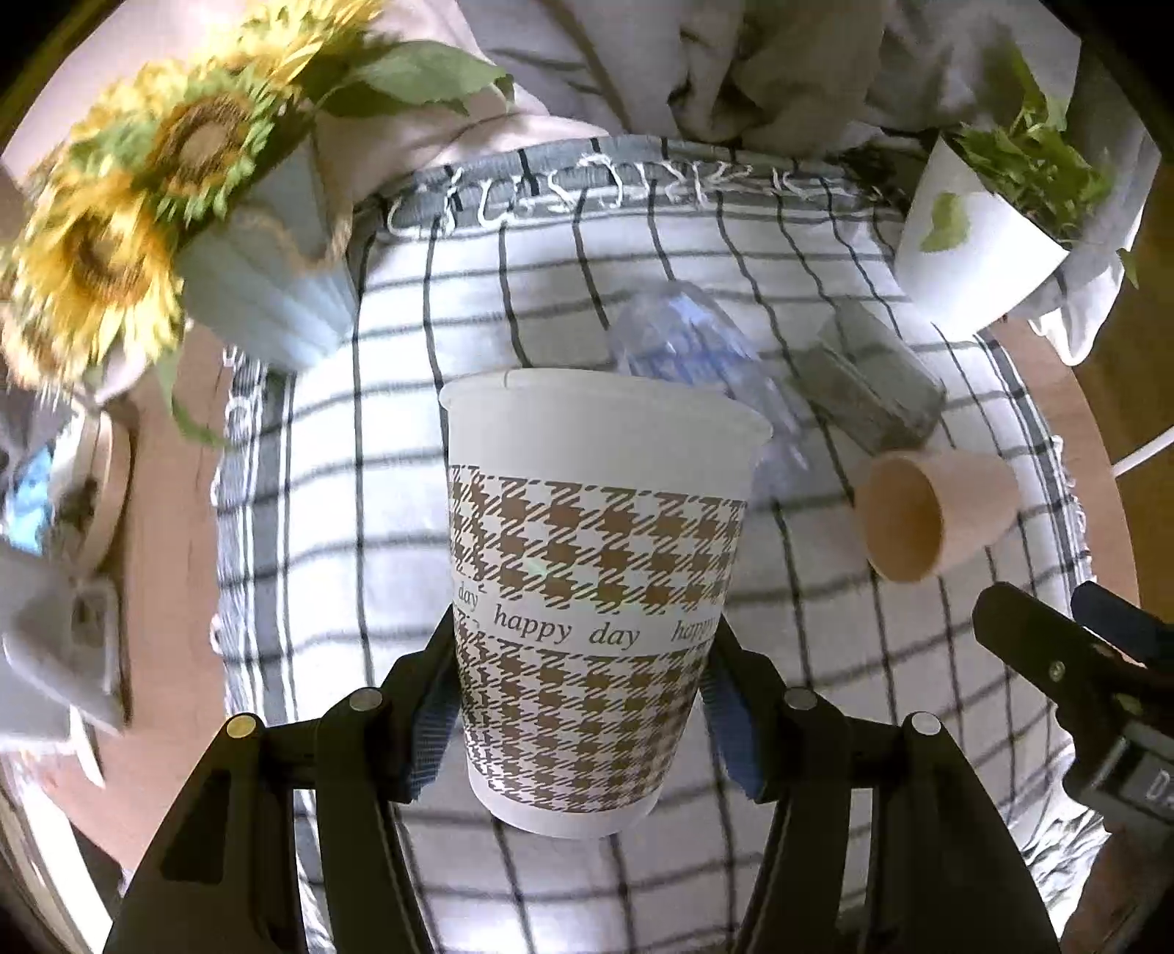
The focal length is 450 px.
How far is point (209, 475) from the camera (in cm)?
27.3
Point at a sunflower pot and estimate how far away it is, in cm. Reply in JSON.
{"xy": [263, 276], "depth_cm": 19.2}
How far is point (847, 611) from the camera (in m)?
0.224
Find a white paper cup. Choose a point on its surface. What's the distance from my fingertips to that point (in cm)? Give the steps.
Where the fingertips would meet: pixel (580, 615), depth ≈ 13.1 cm
White paper cup: pixel (596, 494), depth ≈ 7.1 cm
Forward = object depth - fingertip depth = 7.1 - 13.1 = -6.0 cm
Right of the fingertips ≈ 0.3 cm
Down from the fingertips ≈ -3.5 cm
Total distance = √(forward² + right² + down²) = √((-6.0)² + 0.3² + (-3.5)²) = 7.0 cm
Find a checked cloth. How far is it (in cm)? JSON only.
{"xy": [507, 260], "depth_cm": 31.5}
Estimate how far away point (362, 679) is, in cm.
22.0
